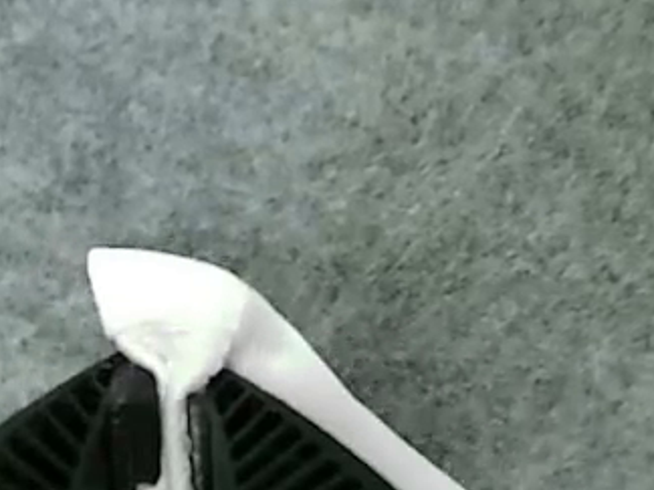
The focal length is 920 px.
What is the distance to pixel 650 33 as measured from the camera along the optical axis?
125mm

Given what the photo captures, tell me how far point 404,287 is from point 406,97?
25 mm

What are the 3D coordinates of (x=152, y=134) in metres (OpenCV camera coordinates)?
(-0.021, -0.014, 0.111)

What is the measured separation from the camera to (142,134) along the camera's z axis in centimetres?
11.1

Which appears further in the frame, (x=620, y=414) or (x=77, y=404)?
(x=620, y=414)

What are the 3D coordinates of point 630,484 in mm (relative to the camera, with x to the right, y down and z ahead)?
(43, 35, 142)

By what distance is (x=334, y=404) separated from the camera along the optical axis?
0.415ft

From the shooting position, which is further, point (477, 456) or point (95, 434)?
point (477, 456)

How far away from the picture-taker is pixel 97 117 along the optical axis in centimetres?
10.9

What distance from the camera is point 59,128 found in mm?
108

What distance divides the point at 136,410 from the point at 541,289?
57 mm

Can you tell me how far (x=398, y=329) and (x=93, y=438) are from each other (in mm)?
44

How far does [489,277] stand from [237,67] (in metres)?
0.044

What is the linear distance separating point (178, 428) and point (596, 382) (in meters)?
0.059

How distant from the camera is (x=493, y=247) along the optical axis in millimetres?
127

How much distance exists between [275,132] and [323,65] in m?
0.010

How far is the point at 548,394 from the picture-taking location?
0.442 feet

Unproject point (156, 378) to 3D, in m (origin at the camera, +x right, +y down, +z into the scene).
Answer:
(-0.022, 0.017, 0.116)

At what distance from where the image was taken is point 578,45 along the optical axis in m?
0.123

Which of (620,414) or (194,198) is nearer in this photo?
(194,198)

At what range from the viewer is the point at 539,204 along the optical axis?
0.127 m
